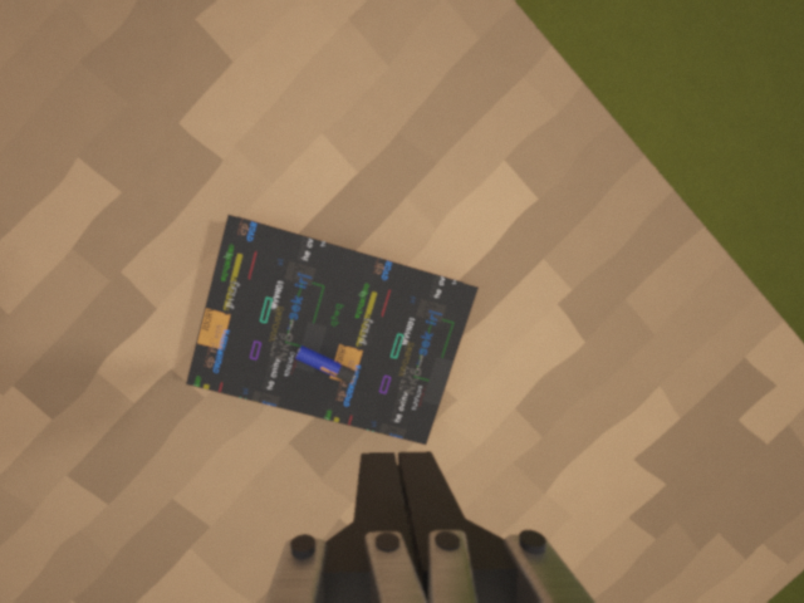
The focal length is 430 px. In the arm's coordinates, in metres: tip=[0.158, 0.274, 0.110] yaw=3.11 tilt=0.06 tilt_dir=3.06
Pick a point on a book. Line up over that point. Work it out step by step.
Book: at (333, 320)
Where the gripper would land: (353, 321)
Gap right in the picture ~ -0.015 m
Gap up in the picture ~ 0.002 m
Picture right, in the arm's axes = (cos(yaw), sin(yaw)) = (cos(3.11), sin(3.11)) = (-1.000, 0.032)
Picture up, in the arm's axes = (-sin(yaw), cos(yaw)) = (-0.032, -1.000)
Move = gap right * picture right + gap up * picture up = -0.015 * (-1.000, 0.032) + 0.002 * (-0.032, -1.000) = (0.015, -0.002) m
Target = tip + move = (0.158, 0.274) + (0.015, -0.002) = (0.173, 0.272) m
Length of the move = sqrt(0.015**2 + (-0.002)**2) = 0.015 m
Already lined up (within 0.02 m)? 0.015 < 0.02, so yes
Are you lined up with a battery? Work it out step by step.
Battery: at (325, 364)
Where the gripper would land: (353, 321)
Gap right in the picture ~ -0.021 m
Gap up in the picture ~ -0.029 m
Picture right, in the arm's axes = (cos(yaw), sin(yaw)) = (cos(3.11), sin(3.11)) = (-1.000, 0.032)
Picture up, in the arm's axes = (-sin(yaw), cos(yaw)) = (-0.032, -1.000)
Move = gap right * picture right + gap up * picture up = -0.021 * (-1.000, 0.032) + (-0.029) * (-0.032, -1.000) = (0.022, 0.028) m
Target = tip + move = (0.158, 0.274) + (0.022, 0.028) = (0.180, 0.302) m
Length of the move = sqrt(0.022**2 + 0.028**2) = 0.036 m
Lined up (within 0.02 m)? 0.036 >= 0.02, so no
